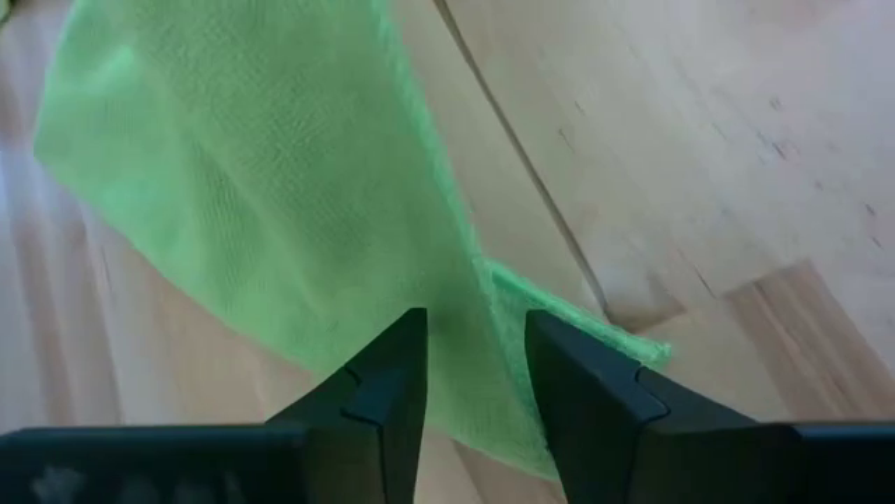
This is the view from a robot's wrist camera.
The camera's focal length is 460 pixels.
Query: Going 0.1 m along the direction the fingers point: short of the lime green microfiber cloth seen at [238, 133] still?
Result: No
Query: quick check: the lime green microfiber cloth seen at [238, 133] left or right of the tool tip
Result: Left
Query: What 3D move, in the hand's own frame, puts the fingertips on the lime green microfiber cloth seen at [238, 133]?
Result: 0.074 m left; 0.040 m up; 0.048 m forward
